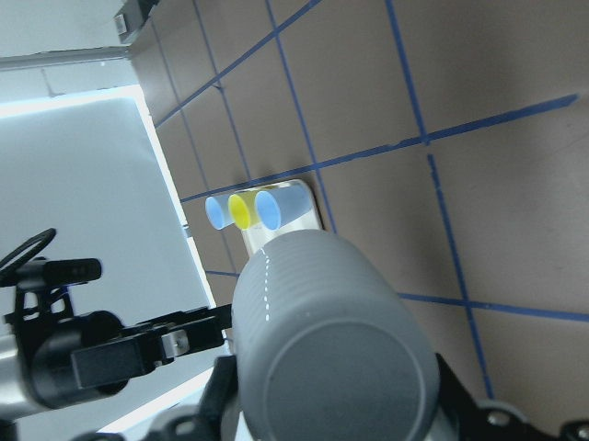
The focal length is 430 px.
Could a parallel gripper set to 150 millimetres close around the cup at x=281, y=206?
Yep.
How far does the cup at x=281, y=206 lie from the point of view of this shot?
~753 millimetres.
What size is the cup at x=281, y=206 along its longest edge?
~102 millimetres.
